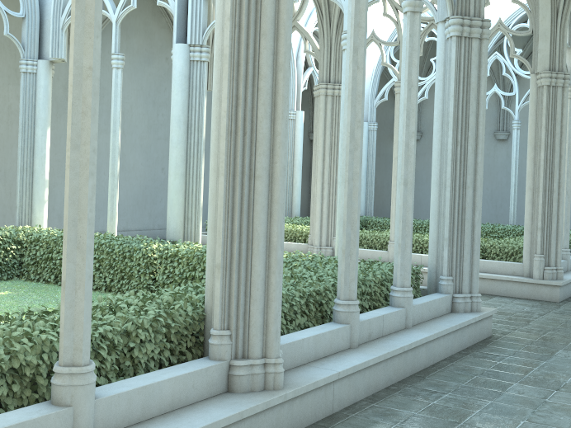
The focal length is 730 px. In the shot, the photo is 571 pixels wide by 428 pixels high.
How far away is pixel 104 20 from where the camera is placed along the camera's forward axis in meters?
20.1

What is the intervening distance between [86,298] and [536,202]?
1064cm

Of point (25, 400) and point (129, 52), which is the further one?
point (129, 52)

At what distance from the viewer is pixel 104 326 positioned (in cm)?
498

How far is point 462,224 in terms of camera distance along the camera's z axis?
30.4 ft

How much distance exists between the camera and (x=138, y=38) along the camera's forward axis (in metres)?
21.9

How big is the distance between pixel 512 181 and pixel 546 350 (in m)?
13.9

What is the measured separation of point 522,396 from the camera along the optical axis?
686 centimetres

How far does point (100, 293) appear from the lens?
1144 centimetres

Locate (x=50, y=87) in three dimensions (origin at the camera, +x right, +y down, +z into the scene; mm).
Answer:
(-4485, -2412, 13876)

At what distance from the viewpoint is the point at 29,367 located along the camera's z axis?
14.5ft

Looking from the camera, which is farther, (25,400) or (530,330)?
(530,330)

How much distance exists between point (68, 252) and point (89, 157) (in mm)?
555

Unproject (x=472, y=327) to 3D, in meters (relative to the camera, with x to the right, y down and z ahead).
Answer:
(2.28, 1.39, 9.01)

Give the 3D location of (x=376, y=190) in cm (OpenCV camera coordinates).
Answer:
(362, -96, 2909)

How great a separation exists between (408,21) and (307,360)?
154 inches

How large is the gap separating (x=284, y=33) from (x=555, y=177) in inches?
360

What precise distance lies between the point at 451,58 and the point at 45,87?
8.11m

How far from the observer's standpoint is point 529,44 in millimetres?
24772

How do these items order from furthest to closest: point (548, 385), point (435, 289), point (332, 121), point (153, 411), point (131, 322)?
1. point (332, 121)
2. point (435, 289)
3. point (548, 385)
4. point (131, 322)
5. point (153, 411)

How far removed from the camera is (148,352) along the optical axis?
17.1 feet

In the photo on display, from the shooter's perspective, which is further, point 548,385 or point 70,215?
point 548,385

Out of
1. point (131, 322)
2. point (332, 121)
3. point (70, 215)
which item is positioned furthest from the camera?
point (332, 121)
